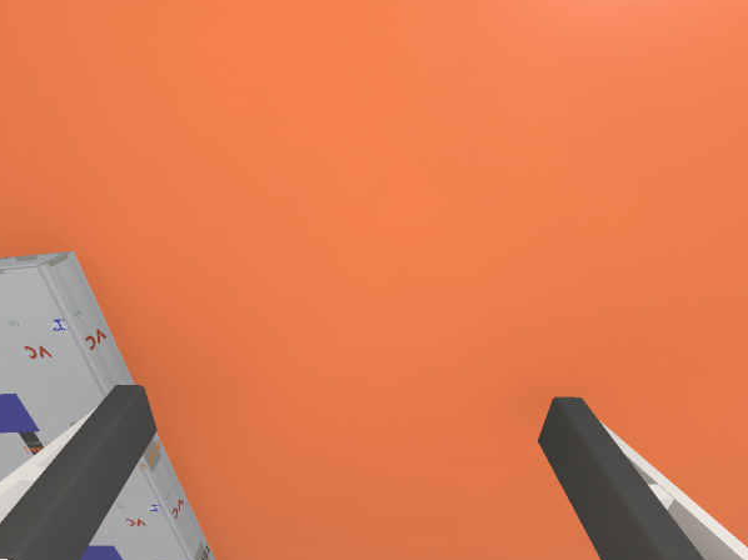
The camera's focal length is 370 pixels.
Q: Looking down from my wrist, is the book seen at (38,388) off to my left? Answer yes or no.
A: Yes.
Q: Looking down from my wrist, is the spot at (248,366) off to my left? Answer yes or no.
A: Yes.
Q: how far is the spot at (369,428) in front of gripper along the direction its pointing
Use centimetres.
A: Roughly 0.9 centimetres.
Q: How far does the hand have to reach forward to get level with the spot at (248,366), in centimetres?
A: Roughly 1.1 centimetres.
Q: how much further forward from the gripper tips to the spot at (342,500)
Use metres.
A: Roughly 0.008 metres.
